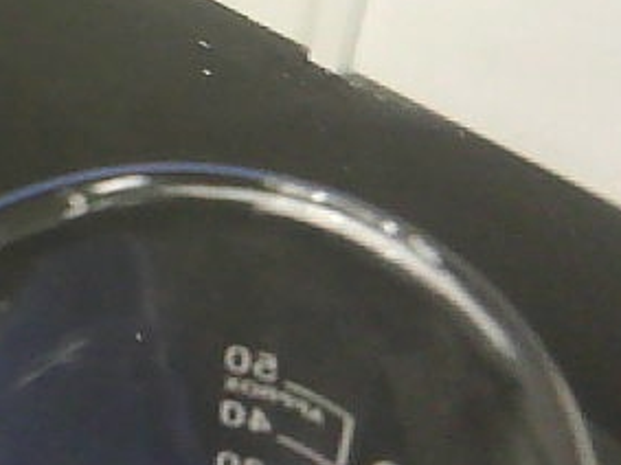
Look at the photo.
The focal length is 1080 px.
The surface at (x=343, y=51) or the surface at (x=187, y=299): which one is nearer the camera? Answer: the surface at (x=187, y=299)
distance camera the surface at (x=488, y=189) Answer: It's 672mm away.
The surface at (x=376, y=137) or the surface at (x=207, y=352), farther from camera? Answer: The surface at (x=376, y=137) lies farther out.
